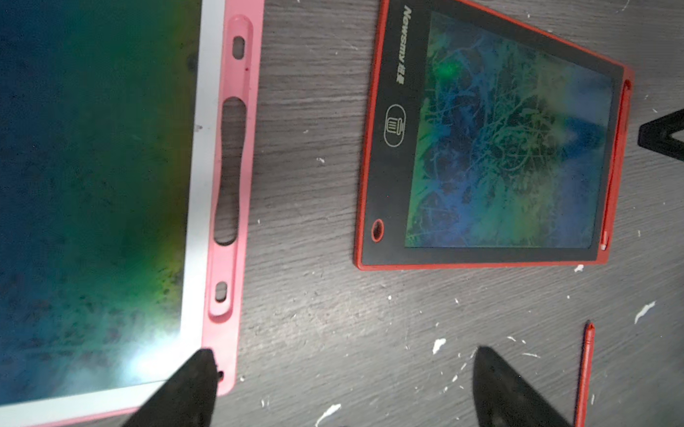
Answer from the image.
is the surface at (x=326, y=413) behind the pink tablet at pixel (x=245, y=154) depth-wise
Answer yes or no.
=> Yes.
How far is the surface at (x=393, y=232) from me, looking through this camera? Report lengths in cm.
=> ~17.8 centimetres.
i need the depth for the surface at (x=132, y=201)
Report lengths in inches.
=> ~4.9 inches.
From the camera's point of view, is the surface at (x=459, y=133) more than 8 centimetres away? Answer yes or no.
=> Yes.
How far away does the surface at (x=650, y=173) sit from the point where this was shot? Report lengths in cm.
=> ~28.5 centimetres.
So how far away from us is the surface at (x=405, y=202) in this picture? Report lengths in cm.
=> ~17.8 centimetres.
